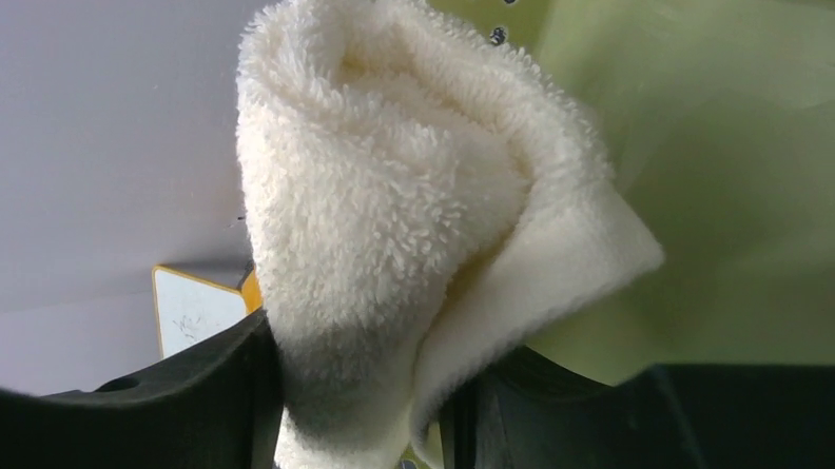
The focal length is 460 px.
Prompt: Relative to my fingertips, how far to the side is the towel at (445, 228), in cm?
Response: 1.9 cm right

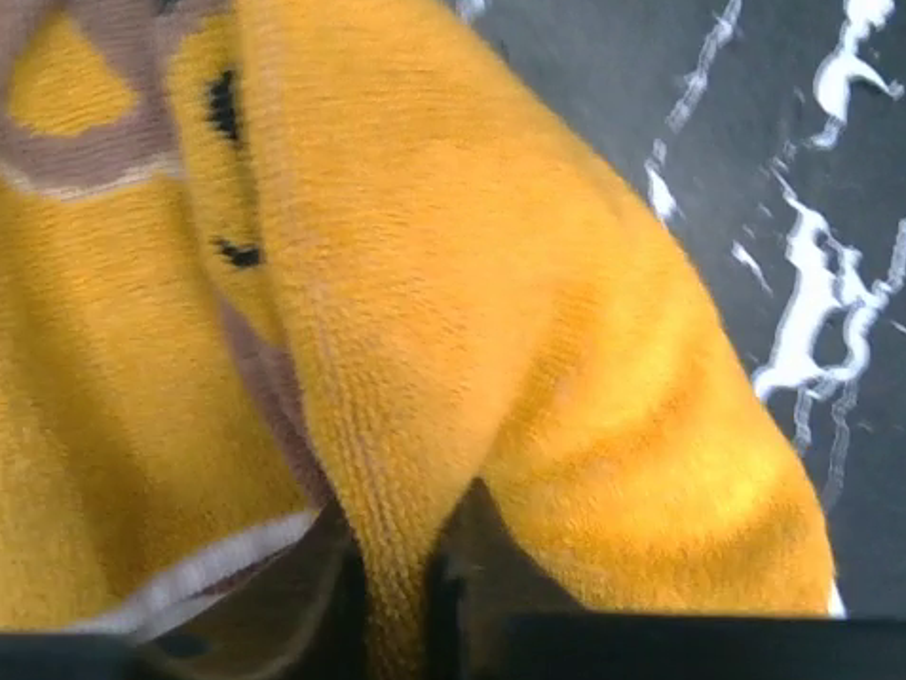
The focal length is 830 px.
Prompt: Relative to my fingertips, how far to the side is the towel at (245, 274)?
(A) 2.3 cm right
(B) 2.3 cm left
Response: B

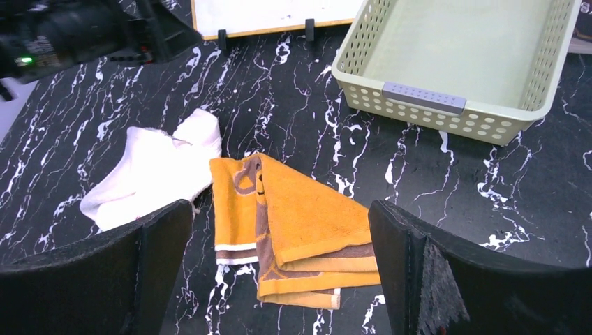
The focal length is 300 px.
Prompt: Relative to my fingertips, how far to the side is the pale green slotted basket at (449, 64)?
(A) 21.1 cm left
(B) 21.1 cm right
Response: B

